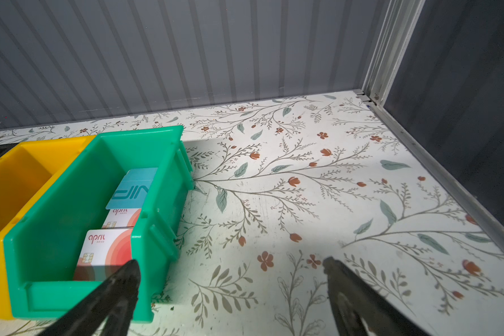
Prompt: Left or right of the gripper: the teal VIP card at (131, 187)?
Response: Easy: left.

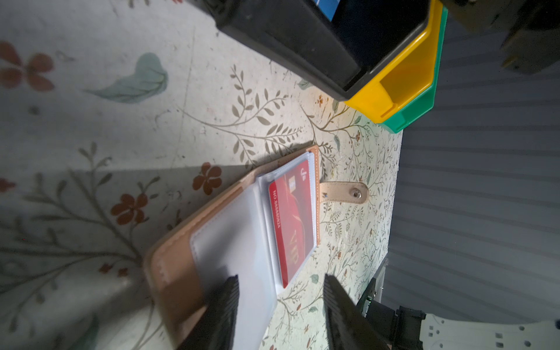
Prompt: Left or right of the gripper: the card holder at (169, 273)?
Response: Easy: left.

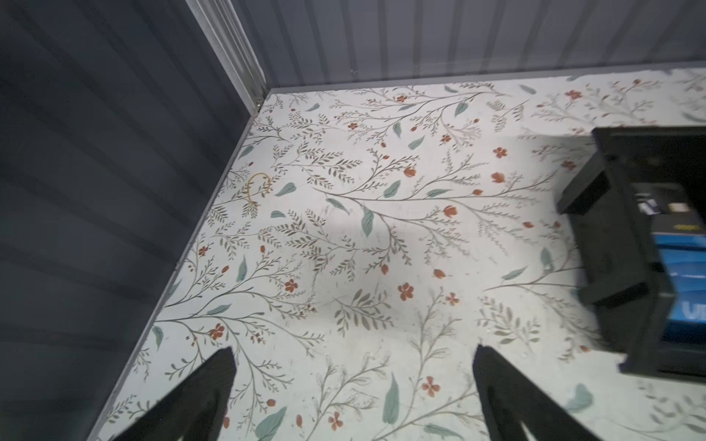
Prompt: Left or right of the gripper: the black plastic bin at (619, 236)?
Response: Easy: right.

